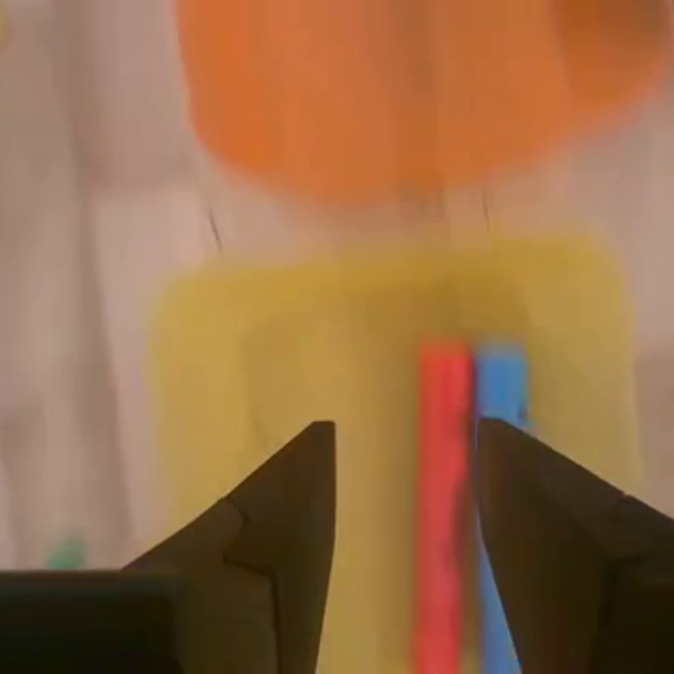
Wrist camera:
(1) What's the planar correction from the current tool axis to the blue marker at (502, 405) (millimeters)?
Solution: Right by 40 mm, down by 38 mm
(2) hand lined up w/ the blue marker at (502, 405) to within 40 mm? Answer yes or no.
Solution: No
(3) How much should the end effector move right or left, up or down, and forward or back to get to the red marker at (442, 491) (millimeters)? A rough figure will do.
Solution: Right by 20 mm, down by 65 mm, forward by 80 mm
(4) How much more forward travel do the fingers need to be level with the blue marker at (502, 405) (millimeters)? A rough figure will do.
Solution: 92 mm
